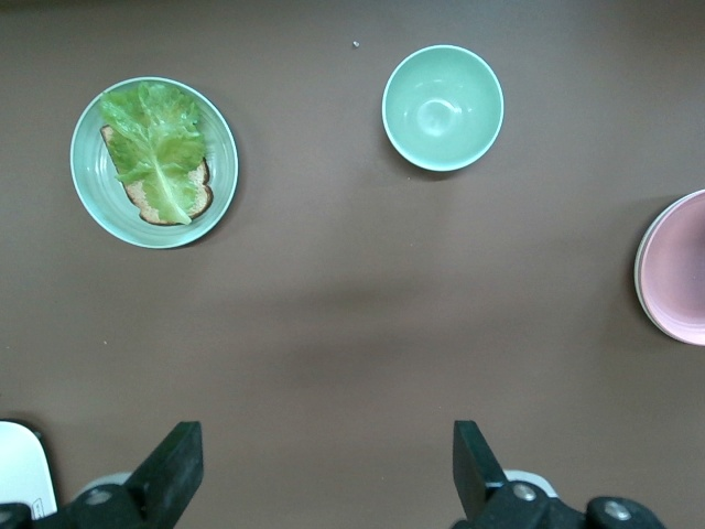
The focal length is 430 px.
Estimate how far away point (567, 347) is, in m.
0.56
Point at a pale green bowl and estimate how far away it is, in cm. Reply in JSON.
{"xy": [443, 107], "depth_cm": 50.1}
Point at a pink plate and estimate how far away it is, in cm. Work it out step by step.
Pixel: (678, 270)
Endpoints: (669, 205), (669, 335)
Span in the image = 335 − 205 = 130 px
True span ≈ 16.4 cm
Distance = focal length × true span / span in the image = 430 × 16.4 / 130 = 54.2 cm
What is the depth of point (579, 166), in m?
0.53
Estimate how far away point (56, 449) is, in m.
0.57
